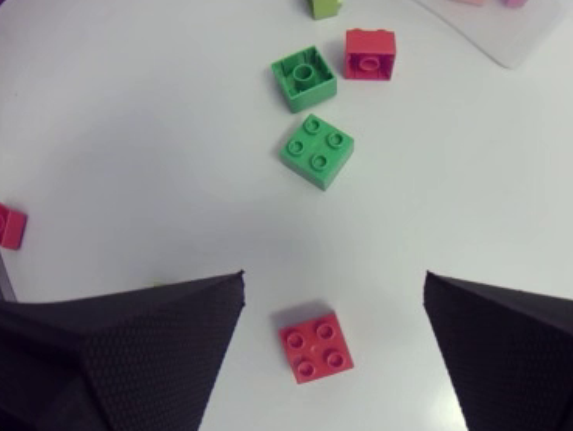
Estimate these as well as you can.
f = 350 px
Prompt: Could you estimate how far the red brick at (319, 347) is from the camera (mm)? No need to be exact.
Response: 176

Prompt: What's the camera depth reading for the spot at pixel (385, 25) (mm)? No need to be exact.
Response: 233

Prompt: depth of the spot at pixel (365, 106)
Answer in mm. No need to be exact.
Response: 220

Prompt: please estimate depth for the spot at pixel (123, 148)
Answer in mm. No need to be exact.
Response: 241

